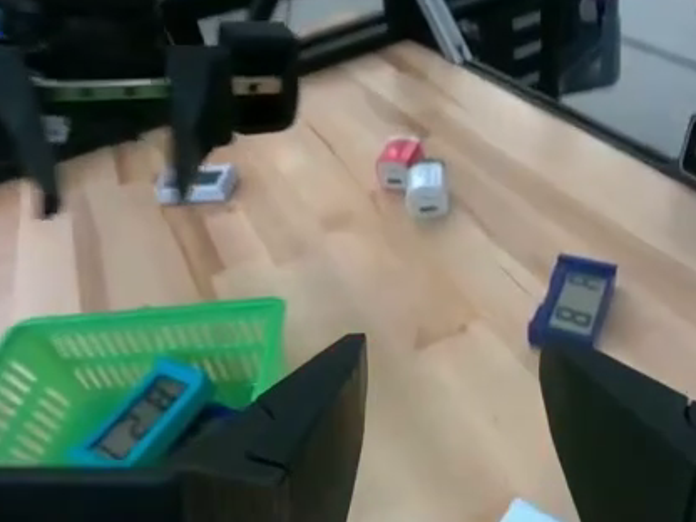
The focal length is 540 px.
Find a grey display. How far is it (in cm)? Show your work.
Pixel: (578, 303)
Edges: (559, 297), (598, 309)
Span in the image = √((598 − 559)² + (309 − 297)²) = 41 px
Real span ≈ 2.1 cm
Depth = focal length × real span ÷ span in the image = 540 × 2.1 ÷ 41 = 27.7 cm
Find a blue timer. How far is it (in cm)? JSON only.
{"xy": [143, 429], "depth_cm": 25.2}
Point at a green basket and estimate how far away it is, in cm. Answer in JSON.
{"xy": [64, 368], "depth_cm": 29.0}
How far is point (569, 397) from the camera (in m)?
0.091
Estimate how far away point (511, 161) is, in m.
0.429
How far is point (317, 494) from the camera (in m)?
0.068
